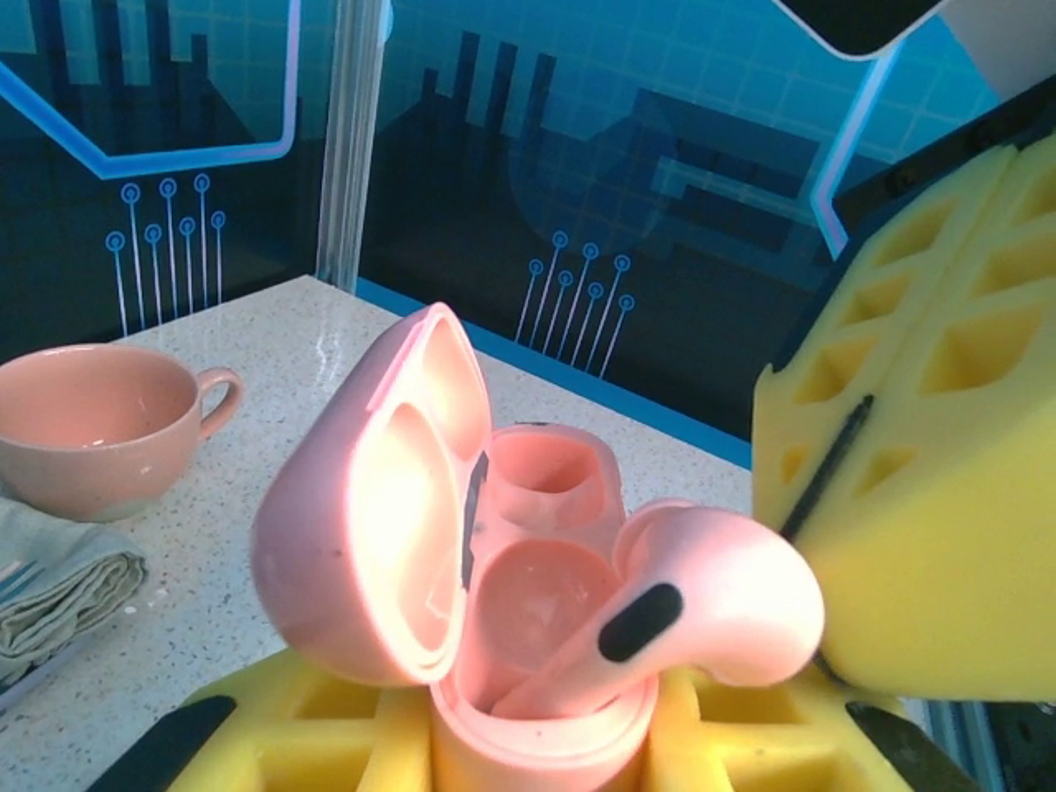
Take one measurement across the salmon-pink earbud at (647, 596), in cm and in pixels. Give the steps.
Real span: about 1.6 cm
Edges: (633, 514), (660, 670)
Apparent span = sqrt((660 - 633)^2 + (670 - 514)^2) = 158 px
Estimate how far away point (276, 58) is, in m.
0.62
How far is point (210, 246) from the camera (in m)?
0.64
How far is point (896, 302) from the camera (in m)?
0.08
